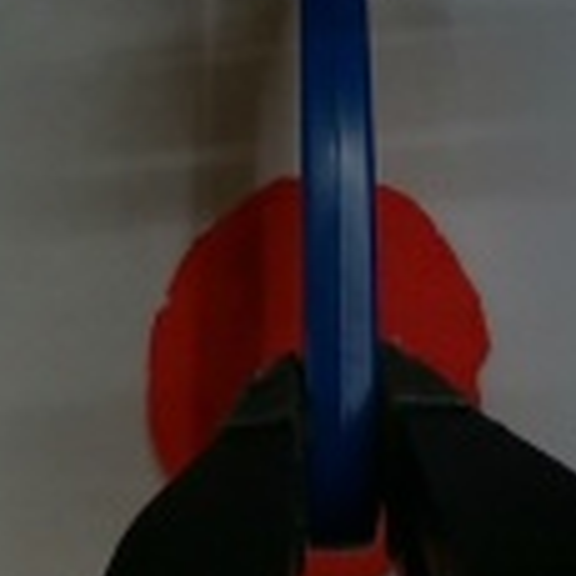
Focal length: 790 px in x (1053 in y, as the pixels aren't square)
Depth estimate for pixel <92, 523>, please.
About 0.242 meters from the camera.

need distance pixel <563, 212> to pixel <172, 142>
It comes to 0.132 meters.

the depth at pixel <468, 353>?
Around 0.238 meters.

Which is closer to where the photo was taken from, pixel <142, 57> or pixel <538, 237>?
I'd say pixel <538, 237>.

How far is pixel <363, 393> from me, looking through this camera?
Looks like 0.122 meters.

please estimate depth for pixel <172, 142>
I'd say 0.275 meters.

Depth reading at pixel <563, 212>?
Depth: 0.250 meters.

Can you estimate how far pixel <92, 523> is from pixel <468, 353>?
Roughly 0.121 meters.

